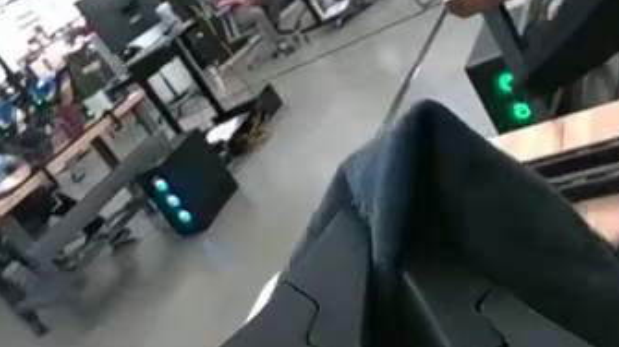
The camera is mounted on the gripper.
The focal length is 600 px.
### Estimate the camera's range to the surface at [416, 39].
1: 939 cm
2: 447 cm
2

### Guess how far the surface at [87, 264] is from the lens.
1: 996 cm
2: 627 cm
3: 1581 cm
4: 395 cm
4

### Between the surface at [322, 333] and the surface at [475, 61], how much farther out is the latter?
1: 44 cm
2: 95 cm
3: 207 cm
3

